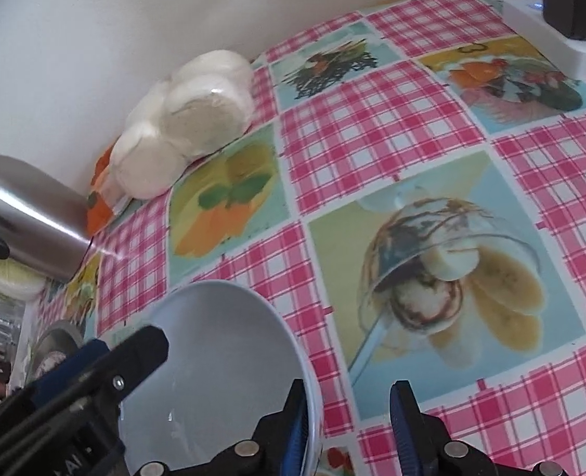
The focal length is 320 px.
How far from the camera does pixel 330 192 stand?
0.632 feet

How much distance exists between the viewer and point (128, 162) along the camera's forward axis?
0.849 ft

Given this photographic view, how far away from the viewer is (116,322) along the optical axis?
0.843 ft

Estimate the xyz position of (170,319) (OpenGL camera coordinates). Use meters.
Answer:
(-0.062, -0.037, -0.147)

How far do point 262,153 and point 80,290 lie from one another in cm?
28.7

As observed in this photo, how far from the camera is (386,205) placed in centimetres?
17.0

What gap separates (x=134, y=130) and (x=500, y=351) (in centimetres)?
31.1

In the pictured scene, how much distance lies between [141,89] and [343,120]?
0.35m

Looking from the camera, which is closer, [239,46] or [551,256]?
[551,256]

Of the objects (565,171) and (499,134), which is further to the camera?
(499,134)

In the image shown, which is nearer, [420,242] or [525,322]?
[525,322]

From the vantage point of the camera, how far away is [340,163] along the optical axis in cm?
19.9

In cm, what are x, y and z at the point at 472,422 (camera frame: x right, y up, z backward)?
(7.3, -7.4, -10.0)

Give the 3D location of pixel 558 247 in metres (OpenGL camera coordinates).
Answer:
(0.123, 0.002, -0.113)

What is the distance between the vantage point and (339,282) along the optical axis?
162 millimetres

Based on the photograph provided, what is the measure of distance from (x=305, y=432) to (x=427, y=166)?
0.15m

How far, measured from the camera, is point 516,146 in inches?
5.78

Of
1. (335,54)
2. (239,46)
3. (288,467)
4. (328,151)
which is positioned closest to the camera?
(288,467)

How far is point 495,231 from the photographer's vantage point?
13.3 cm

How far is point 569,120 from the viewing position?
136mm

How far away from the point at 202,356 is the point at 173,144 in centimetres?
19.4

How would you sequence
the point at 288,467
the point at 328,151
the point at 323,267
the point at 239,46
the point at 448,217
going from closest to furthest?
1. the point at 288,467
2. the point at 448,217
3. the point at 323,267
4. the point at 328,151
5. the point at 239,46

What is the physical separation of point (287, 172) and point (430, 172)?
0.10 m
